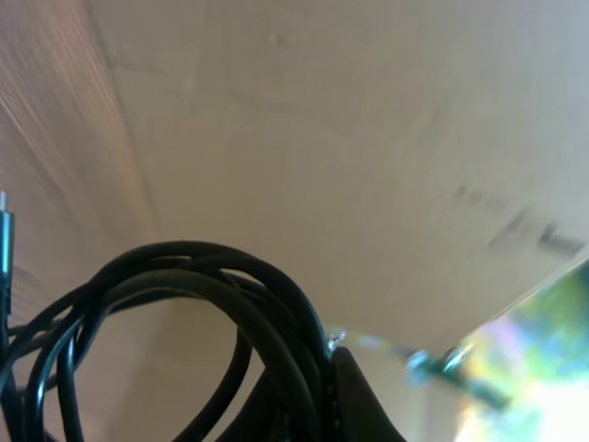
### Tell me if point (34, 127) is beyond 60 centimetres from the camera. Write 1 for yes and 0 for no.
0

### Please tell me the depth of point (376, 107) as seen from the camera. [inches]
19.2 inches

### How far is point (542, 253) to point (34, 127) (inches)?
28.5 inches

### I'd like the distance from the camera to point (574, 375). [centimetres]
115.7 centimetres

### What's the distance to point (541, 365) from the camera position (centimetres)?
115.8 centimetres

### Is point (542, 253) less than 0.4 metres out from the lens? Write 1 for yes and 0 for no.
0

